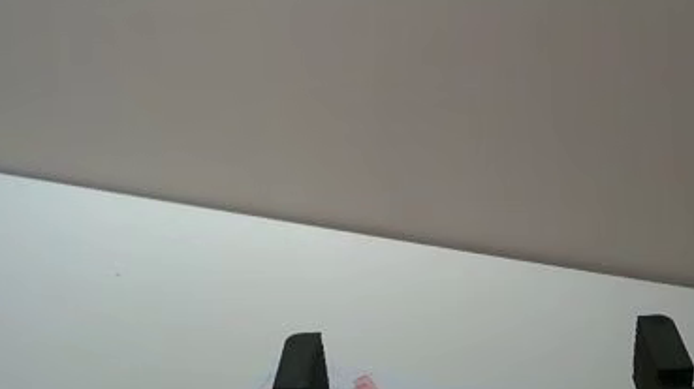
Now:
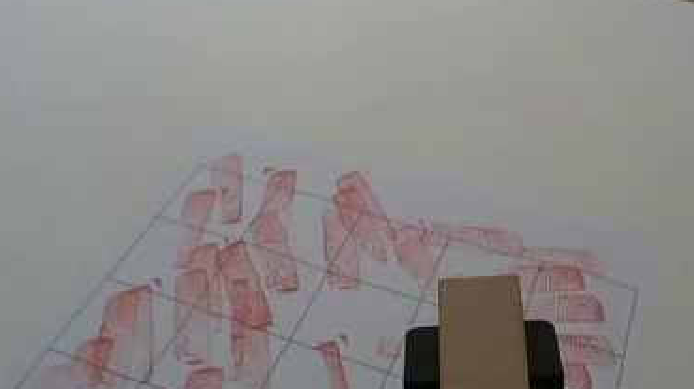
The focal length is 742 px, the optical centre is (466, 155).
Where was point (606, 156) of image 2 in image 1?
[518, 360]
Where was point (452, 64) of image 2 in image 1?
[422, 312]
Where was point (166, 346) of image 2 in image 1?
out of view
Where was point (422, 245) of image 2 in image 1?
out of view
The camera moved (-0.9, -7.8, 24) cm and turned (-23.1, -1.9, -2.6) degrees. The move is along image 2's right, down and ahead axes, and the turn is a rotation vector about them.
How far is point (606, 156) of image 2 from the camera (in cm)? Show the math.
Match in image 1: (518, 360)
Lens distortion: small
With the camera's turn undone = (518, 360) rotated by (23.1, 1.9, 2.6) degrees = (539, 58)
Parallax in y = 58 - 156 = -98 px
Pixels from centre = 58 - 155 = -97 px
Depth = (focal length · move down - pixels from centre · move ahead) / parallax = (742 · (-7.8) - (-97) · 24) / (-98) = (-5787.6 - (-2328)) / (-98) = -3459.6 / (-98) = 35.3 cm
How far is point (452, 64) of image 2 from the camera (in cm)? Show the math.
Match in image 1: (422, 312)
Lens distortion: small
With the camera's turn undone = (422, 312) rotated by (23.1, 1.9, 2.6) degrees = (447, 7)
Parallax in y = 7 - 64 = -57 px
Pixels from centre = 7 - 155 = -148 px
Depth = (focal length · move down - pixels from centre · move ahead) / parallax = (742 · (-7.8) - (-148) · 24) / (-57) = (-5787.6 - (-3552)) / (-57) = -2235.6 / (-57) = 39.2 cm
